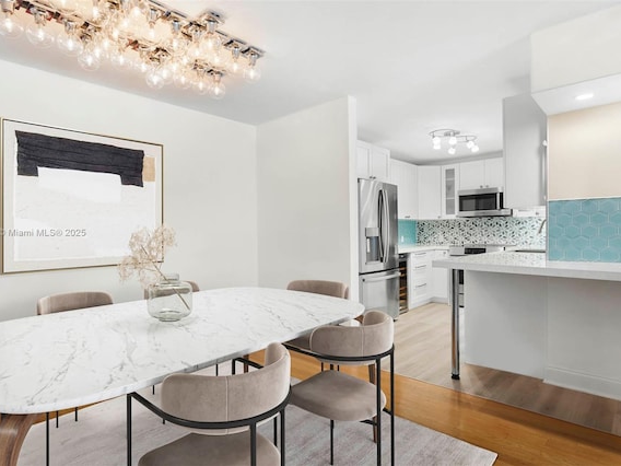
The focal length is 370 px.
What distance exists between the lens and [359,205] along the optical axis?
4203 mm

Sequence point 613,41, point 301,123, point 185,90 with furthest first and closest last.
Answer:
point 301,123 > point 185,90 > point 613,41

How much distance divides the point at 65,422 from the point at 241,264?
2298mm

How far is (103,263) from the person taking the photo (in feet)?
10.1

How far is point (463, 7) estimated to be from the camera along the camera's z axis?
212 centimetres

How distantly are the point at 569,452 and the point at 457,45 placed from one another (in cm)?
254

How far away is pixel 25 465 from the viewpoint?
183 cm

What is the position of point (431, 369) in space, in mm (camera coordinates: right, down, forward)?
(1029, 1164, 3178)

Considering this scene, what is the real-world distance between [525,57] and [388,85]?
40.2 inches

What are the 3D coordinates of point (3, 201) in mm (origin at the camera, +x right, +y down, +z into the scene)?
(-2241, -228, 2580)

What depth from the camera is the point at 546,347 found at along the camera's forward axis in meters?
2.84

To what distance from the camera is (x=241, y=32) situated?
2.31m

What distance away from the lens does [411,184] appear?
20.9 feet

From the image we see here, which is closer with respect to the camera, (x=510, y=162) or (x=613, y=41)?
(x=613, y=41)

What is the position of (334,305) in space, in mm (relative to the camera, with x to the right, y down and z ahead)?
(134, 420, 2125)

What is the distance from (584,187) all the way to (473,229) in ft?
12.4

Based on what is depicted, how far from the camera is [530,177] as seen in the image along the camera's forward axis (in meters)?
3.21

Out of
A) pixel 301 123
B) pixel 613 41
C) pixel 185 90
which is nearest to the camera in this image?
pixel 613 41

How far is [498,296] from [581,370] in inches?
27.6

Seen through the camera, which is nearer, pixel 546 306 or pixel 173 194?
pixel 546 306

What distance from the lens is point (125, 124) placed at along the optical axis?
3.28m

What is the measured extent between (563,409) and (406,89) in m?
2.72
